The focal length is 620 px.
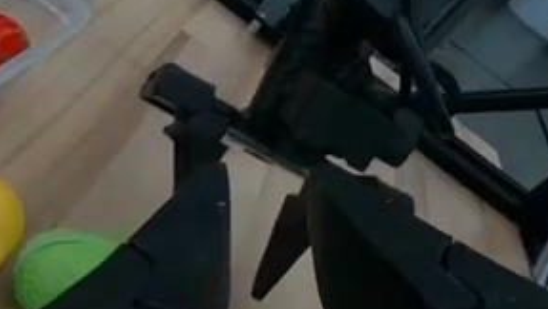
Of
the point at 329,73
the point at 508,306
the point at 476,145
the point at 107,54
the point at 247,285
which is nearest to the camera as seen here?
the point at 508,306

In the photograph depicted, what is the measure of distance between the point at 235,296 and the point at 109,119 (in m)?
0.16

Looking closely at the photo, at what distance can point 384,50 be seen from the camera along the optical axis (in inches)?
13.15

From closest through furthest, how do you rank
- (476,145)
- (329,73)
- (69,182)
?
(329,73)
(69,182)
(476,145)

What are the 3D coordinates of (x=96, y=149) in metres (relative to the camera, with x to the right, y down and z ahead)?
(-0.127, -0.004, 0.432)

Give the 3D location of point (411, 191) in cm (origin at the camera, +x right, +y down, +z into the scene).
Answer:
(14.7, 3.9, 69.7)

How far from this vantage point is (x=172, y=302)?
0.06 m

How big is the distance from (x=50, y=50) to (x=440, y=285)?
352mm

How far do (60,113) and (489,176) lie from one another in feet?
1.91

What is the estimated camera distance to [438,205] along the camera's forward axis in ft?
2.35

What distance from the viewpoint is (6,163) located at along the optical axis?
1.225 feet

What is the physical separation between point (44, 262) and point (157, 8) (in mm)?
389

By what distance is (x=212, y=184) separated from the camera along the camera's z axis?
98 mm

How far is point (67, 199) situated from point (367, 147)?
0.19 m

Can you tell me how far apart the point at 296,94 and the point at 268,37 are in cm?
41.1

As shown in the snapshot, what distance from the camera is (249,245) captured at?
0.47 meters

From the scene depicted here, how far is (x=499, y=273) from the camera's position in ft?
0.23

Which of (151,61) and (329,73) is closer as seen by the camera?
(329,73)

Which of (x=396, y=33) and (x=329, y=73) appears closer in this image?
(x=396, y=33)

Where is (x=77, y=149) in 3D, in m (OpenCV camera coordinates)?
(-0.137, -0.003, 0.421)

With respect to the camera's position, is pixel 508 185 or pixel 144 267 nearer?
pixel 144 267

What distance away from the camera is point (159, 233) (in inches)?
3.05

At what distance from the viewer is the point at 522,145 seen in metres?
3.59
